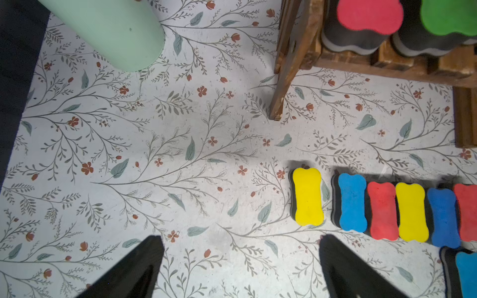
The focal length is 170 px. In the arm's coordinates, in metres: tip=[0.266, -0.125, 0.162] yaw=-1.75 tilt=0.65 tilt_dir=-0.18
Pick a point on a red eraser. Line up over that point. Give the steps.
Red eraser: at (378, 16)
Going straight down, the gripper lands at: (238, 205)
Gap right in the picture ≈ 0.080 m
Gap up in the picture ≈ 0.119 m
Picture right, in the arm's axes = (cos(yaw), sin(yaw)) = (cos(-1.75), sin(-1.75)) = (-0.178, -0.984)
Picture up, in the arm's axes = (-sin(yaw), cos(yaw)) = (0.984, -0.178)
Move = gap right * picture right + gap up * picture up = 0.080 * (-0.178, -0.984) + 0.119 * (0.984, -0.178) = (0.103, -0.100) m
Target = tip + move = (0.266, -0.125) + (0.103, -0.100) = (0.369, -0.225) m
Length of the move = sqrt(0.103^2 + (-0.100)^2) = 0.144 m
Already lined up (within 0.02 m)? 0.144 >= 0.02, so no
